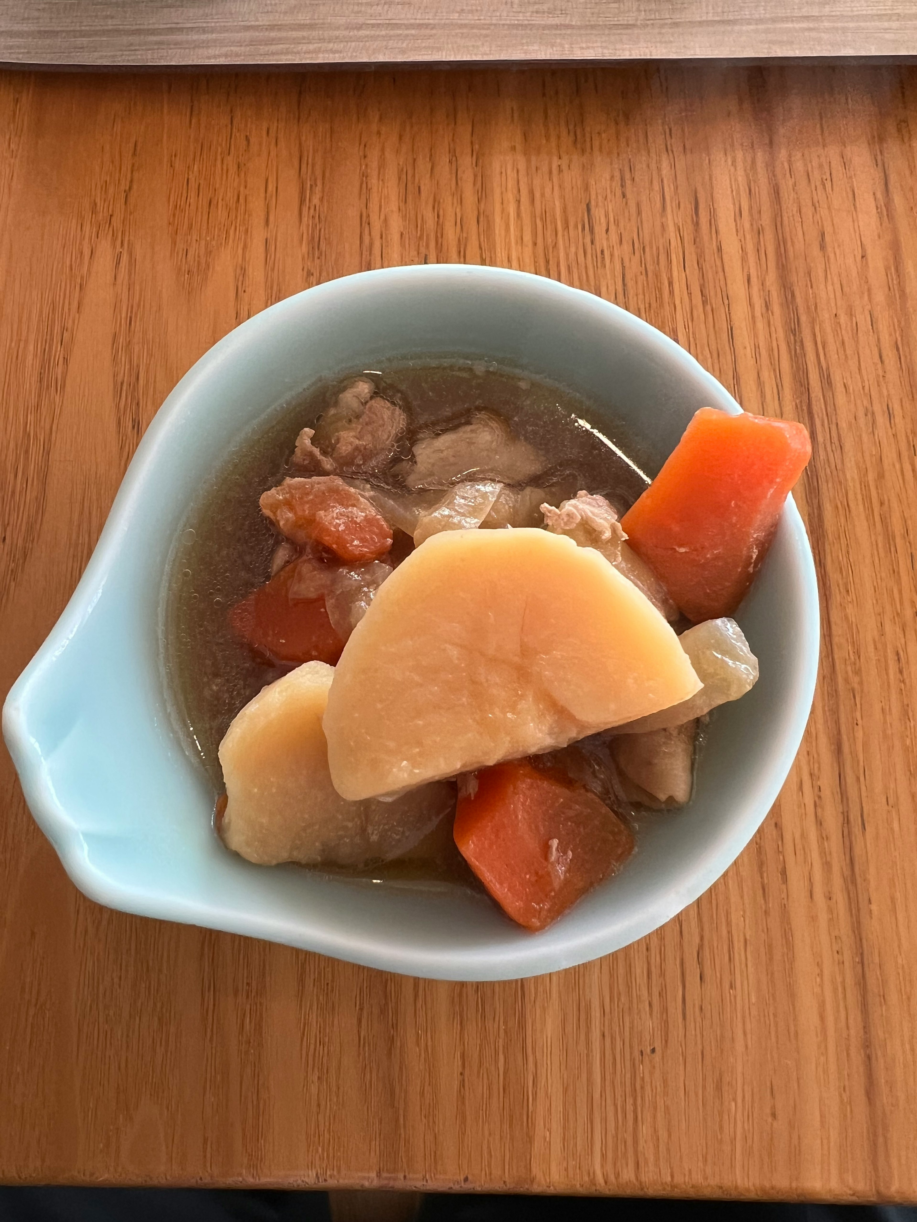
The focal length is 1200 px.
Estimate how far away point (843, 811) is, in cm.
27.7
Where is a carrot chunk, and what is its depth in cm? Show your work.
Location: (717, 507)
Opposite edges: (673, 598), (763, 417)
Apparent size = √((763 - 673)² + (598 - 417)²) = 202 px
Actual size ≈ 4.1 cm
Distance = focal length × actual size / apparent size = 1200 × 4.1 / 202 = 24.4 cm
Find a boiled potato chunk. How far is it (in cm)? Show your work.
Location: (493, 660)
Opposite edges: (324, 719), (654, 609)
Apparent size = √((654 - 324)² + (719 - 609)²) = 348 px
Actual size ≈ 6.2 cm
Distance = focal length × actual size / apparent size = 1200 × 6.2 / 348 = 21.4 cm
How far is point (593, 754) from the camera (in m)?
0.249
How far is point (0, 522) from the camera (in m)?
0.290
